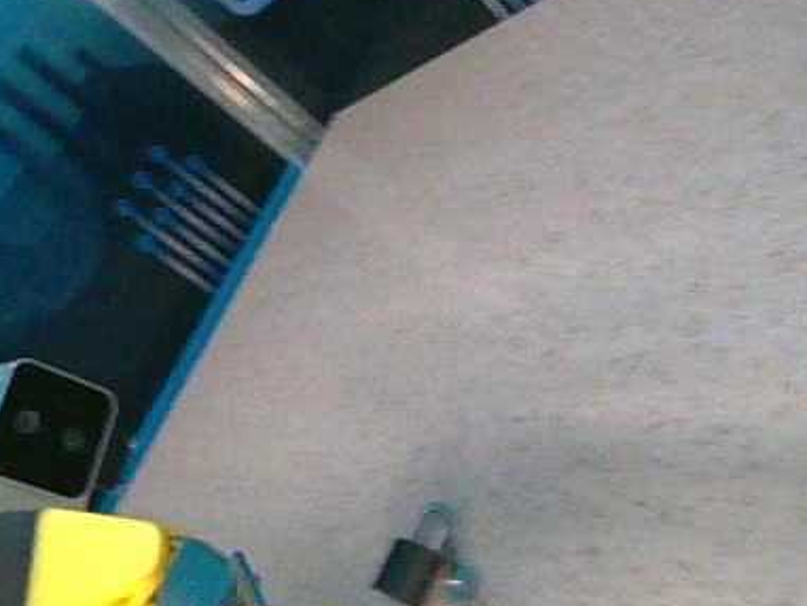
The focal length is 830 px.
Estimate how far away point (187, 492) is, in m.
0.661
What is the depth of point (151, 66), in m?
0.894
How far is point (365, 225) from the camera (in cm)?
68.2
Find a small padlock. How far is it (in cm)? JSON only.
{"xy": [422, 560], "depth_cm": 38.5}
